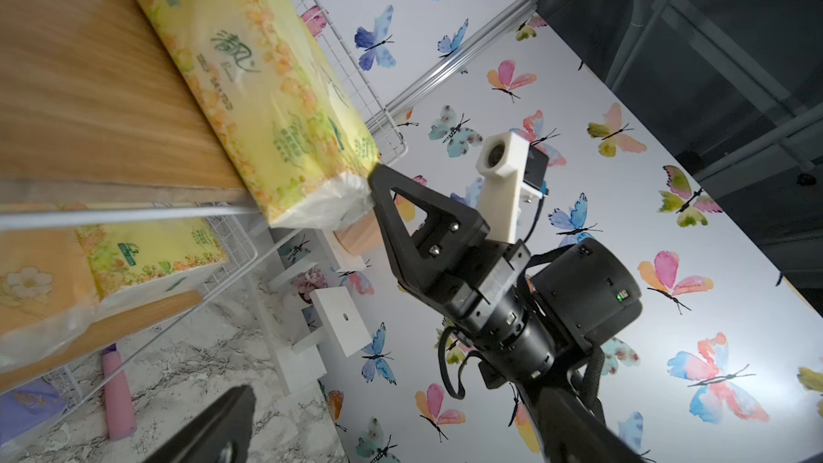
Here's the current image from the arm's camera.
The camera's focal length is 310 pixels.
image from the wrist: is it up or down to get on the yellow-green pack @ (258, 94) up
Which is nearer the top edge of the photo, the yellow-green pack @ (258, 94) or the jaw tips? the yellow-green pack @ (258, 94)
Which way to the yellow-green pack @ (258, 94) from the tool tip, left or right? left
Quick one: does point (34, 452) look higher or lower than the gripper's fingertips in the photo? lower
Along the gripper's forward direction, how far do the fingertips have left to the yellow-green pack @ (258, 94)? around 76 mm
